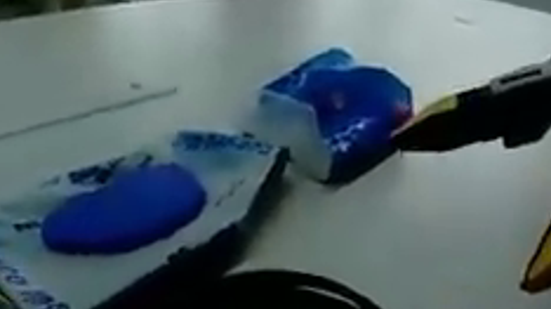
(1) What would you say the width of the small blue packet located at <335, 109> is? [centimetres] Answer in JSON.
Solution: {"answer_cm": 10.5}
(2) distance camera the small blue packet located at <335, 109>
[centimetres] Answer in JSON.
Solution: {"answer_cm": 38.5}
